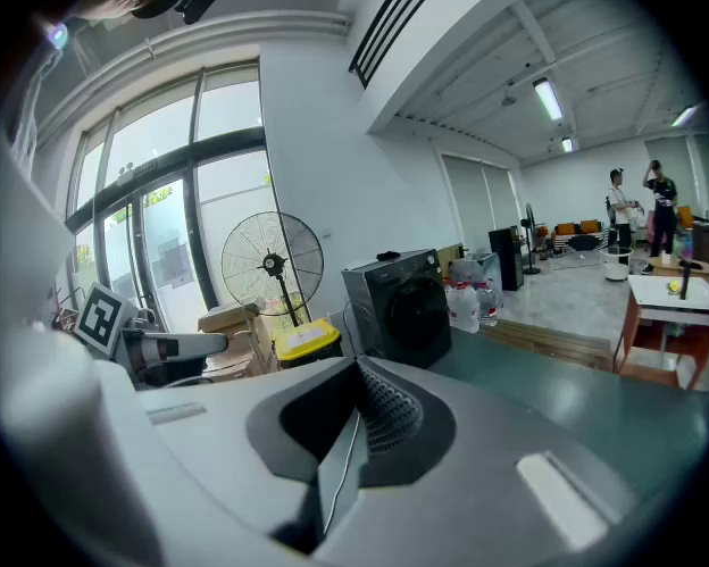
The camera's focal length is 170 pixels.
So which is further, the surface at x=507, y=215 or the surface at x=250, y=288? Format: JSON
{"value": "surface at x=507, y=215"}
distance from camera to the surface at x=494, y=188? Answer in metres. Format: JSON
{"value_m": 3.02}
Say how far the surface at x=507, y=215 is from the surface at x=494, y=188. Answer in metres. Format: JSON
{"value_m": 0.79}
Need the camera-distance difference: the surface at x=515, y=293 minus the surface at x=359, y=138. Answer in metres. Format: JSON
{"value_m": 0.52}
Depth to the surface at x=352, y=269, please. Answer in metres. Format: JSON
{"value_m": 1.26}
Between the surface at x=515, y=293 and the surface at x=250, y=288, what's the distance? Answer in metres. Format: JSON
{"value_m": 3.56}
